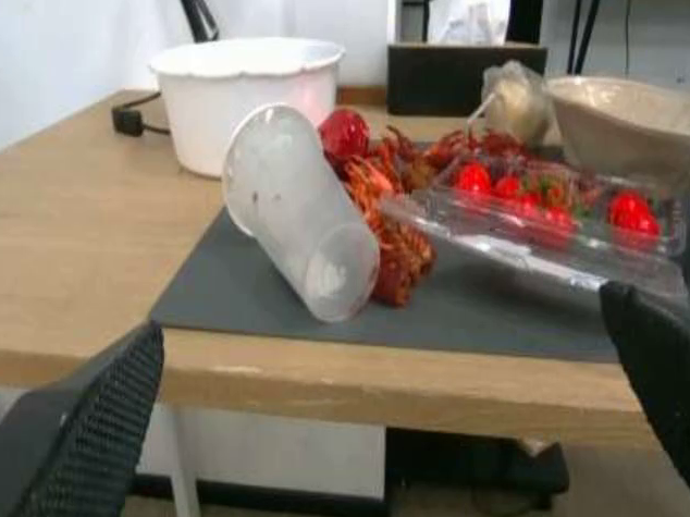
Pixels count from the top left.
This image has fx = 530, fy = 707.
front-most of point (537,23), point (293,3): Point (293,3)
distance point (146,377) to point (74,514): 0.027 m
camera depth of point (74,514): 0.081 m
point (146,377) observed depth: 0.105 m
